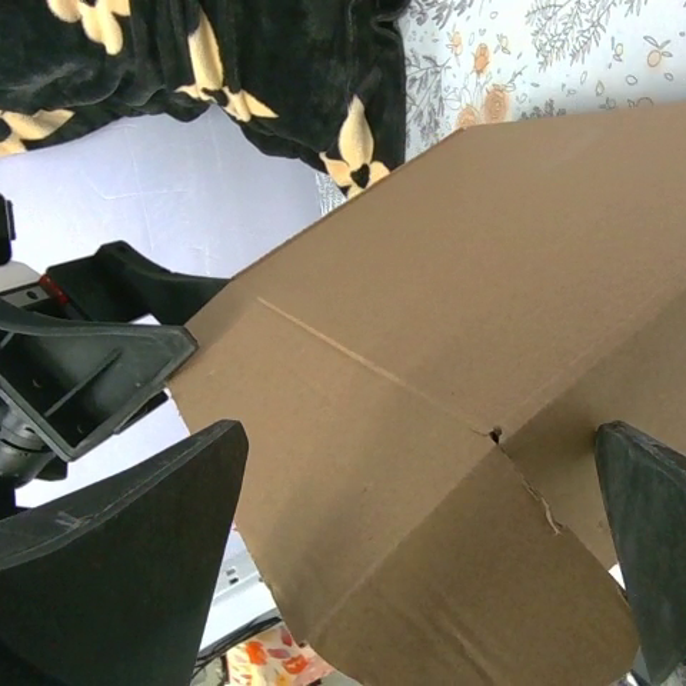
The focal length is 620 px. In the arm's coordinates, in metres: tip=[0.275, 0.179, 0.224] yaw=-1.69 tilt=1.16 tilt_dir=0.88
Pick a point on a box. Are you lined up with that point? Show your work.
Box: at (608, 265)
Going straight down, the gripper lands at: (446, 419)
Error right in the picture: about -0.012 m (as if seen from straight overhead; perspective puts the point's pixel right of the landing spot)
Error up in the picture: about 0.030 m
Picture right, in the arm's axes = (cos(yaw), sin(yaw)) = (cos(-1.69), sin(-1.69)) = (-0.119, -0.993)
Picture up, in the arm's axes = (-sin(yaw), cos(yaw)) = (0.993, -0.119)
Move = error right * picture right + error up * picture up = -0.012 * (-0.119, -0.993) + 0.030 * (0.993, -0.119) = (0.031, 0.008) m
Target = tip + move = (0.275, 0.179) + (0.031, 0.008) = (0.306, 0.187) m
Length of the move = sqrt(0.031^2 + 0.008^2) = 0.032 m
Lined up (within 0.02 m)? 0.032 >= 0.02, so no
